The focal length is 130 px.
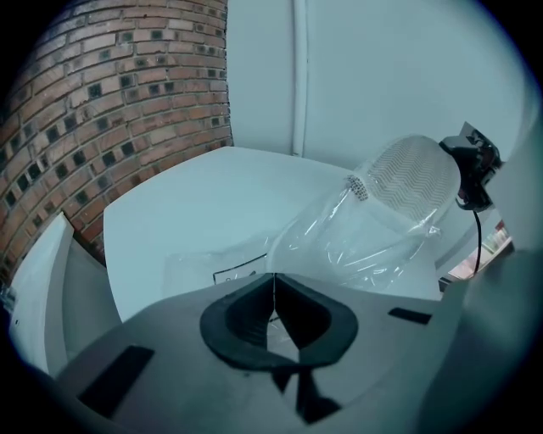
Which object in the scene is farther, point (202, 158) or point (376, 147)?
point (202, 158)

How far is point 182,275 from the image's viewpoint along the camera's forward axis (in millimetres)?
130

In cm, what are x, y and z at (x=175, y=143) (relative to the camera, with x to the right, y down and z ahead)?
(-40.3, -28.9, 41.5)

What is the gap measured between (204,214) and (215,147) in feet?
1.784

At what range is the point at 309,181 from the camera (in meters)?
0.310

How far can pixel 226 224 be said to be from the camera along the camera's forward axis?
0.199 metres

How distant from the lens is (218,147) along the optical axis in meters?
0.607

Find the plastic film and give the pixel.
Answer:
(356,242)

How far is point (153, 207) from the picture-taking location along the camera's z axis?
230 mm

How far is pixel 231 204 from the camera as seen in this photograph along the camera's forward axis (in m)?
0.237

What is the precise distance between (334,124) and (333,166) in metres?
0.161

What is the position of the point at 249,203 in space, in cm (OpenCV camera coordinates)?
(-4.4, -2.0, 24.1)

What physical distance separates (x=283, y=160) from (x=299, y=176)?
0.132 meters

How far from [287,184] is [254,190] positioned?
7.8 cm

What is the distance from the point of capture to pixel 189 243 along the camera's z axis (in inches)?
6.55

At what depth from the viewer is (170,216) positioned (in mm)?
209

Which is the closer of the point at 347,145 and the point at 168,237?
the point at 168,237

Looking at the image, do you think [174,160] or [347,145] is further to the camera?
[174,160]
